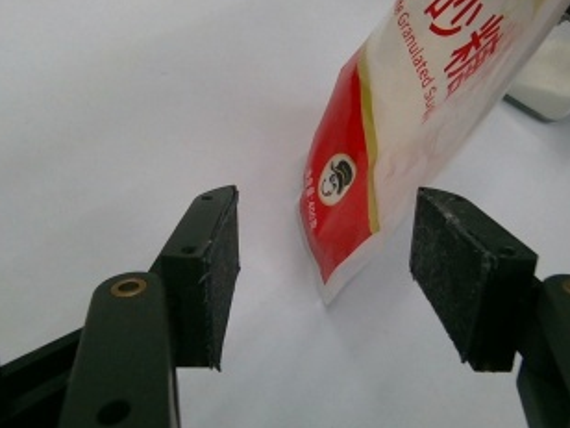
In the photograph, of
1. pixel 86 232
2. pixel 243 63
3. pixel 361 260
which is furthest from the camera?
pixel 243 63

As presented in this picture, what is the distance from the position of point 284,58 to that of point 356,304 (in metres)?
0.160

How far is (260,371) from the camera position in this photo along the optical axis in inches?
6.41

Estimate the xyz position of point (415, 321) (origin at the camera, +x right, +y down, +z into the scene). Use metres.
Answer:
(0.063, 0.052, 0.193)

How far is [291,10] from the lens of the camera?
0.281m

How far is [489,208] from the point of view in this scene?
242 millimetres

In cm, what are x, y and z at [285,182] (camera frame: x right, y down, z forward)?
(0.1, -1.6, 21.0)

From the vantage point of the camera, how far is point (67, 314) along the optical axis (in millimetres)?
155

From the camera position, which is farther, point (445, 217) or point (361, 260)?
point (361, 260)

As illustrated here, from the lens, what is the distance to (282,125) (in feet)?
0.747

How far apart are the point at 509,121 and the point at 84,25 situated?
0.930 ft

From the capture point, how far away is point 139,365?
5.5 centimetres

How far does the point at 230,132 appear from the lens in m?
0.216

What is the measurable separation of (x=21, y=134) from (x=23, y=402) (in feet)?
0.526

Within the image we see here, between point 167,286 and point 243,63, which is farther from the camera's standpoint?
point 243,63

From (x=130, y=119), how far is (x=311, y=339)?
139 millimetres

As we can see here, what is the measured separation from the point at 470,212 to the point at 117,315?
75 millimetres

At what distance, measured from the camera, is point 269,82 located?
24.2cm

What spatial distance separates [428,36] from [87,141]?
156mm

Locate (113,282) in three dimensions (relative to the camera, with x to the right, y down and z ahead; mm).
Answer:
(-31, 13, 73)

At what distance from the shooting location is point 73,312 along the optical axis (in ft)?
0.511

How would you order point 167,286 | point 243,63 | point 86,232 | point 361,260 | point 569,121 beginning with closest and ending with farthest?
point 167,286, point 361,260, point 86,232, point 243,63, point 569,121

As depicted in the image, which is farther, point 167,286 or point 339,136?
point 339,136
